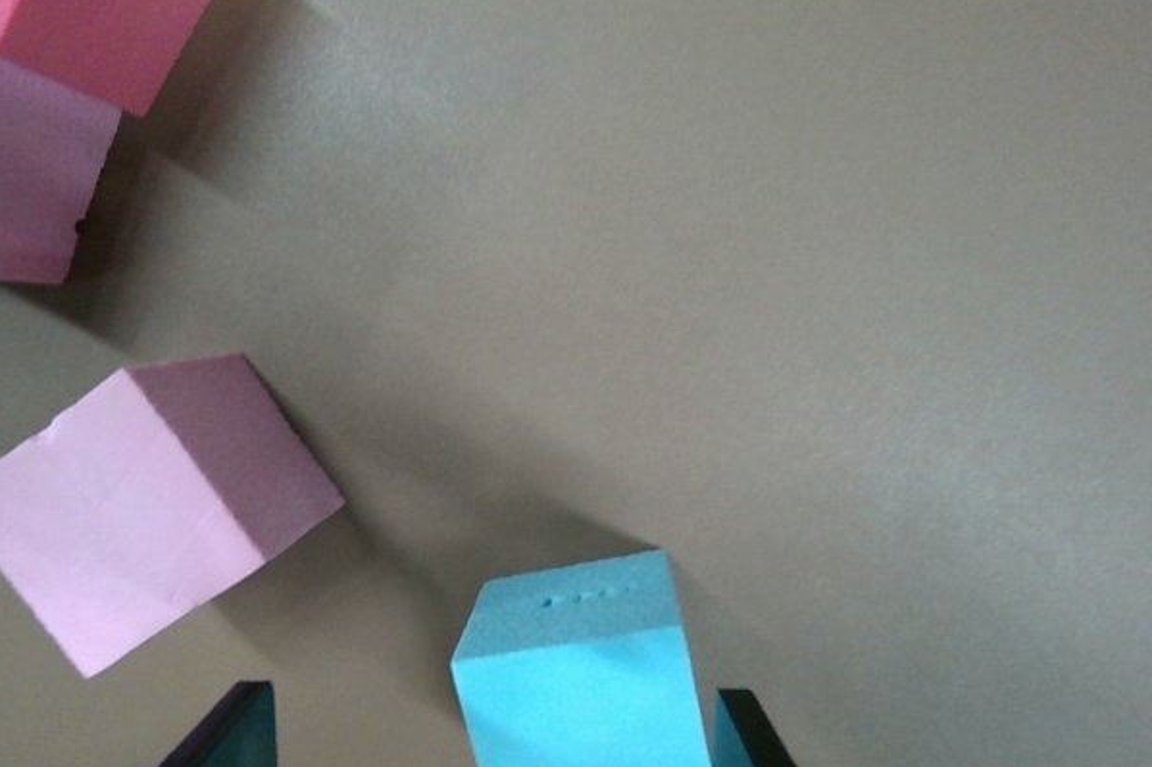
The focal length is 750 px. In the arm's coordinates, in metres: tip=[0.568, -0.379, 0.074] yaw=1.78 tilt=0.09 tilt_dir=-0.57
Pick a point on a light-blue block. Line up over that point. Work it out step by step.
Light-blue block: at (572, 658)
Spot straight below the gripper: (507, 679)
Offset right in the picture ≈ 0.017 m
Offset up in the picture ≈ 0.007 m
Picture right, in the arm's axes = (cos(yaw), sin(yaw)) = (cos(1.78), sin(1.78)) = (-0.208, 0.978)
Picture up, in the arm's axes = (-sin(yaw), cos(yaw)) = (-0.978, -0.208)
Move = offset right × picture right + offset up × picture up = 0.017 × (-0.208, 0.978) + 0.007 × (-0.978, -0.208) = (-0.010, 0.015) m
Target = tip + move = (0.568, -0.379) + (-0.010, 0.015) = (0.558, -0.364) m
Length of the move = √((-0.010)² + 0.015²) = 0.018 m
Lined up before moving (within 0.02 m)? 0.018 < 0.02, so yes
